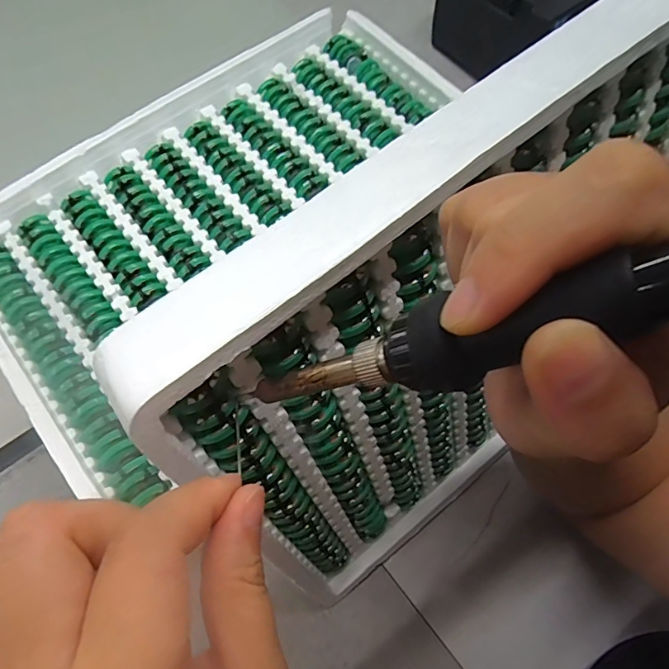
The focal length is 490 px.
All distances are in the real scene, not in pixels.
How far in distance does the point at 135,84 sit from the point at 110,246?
1.179 ft

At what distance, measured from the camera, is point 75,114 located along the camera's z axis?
56.6 cm

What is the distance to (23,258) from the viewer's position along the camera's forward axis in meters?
0.32

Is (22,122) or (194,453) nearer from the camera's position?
(194,453)

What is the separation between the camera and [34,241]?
0.32 m

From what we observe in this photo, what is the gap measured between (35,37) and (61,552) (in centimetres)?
73.5

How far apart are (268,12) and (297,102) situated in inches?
11.37

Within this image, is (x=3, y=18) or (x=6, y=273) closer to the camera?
(x=6, y=273)

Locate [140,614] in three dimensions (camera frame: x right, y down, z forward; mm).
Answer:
(-38, 55, 90)

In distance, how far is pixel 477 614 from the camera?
0.32 meters

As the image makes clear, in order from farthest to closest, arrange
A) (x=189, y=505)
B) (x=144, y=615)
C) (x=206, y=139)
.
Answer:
(x=206, y=139), (x=189, y=505), (x=144, y=615)

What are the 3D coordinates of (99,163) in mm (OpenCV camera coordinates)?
(-164, -117, 352)

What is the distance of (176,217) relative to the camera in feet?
1.09

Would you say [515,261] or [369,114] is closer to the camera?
[515,261]

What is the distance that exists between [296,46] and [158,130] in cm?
13.0

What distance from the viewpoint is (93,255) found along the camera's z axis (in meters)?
0.32

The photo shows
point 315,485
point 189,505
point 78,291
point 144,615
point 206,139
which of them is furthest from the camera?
point 206,139

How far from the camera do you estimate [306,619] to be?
320mm

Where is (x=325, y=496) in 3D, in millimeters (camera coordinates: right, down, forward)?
(-5, 87, 249)

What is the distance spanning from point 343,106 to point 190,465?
30.3cm

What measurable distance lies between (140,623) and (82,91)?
65.0 centimetres

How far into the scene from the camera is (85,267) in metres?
0.32

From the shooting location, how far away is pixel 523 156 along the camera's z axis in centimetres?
20.6
